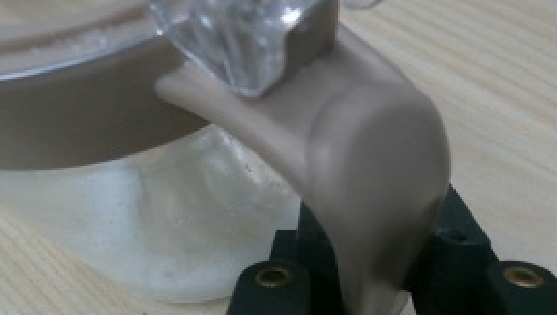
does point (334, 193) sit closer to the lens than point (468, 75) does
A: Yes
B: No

A

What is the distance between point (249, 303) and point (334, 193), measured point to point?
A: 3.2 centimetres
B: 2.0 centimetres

B

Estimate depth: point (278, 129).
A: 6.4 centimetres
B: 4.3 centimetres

A

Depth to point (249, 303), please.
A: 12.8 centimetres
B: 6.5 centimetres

B

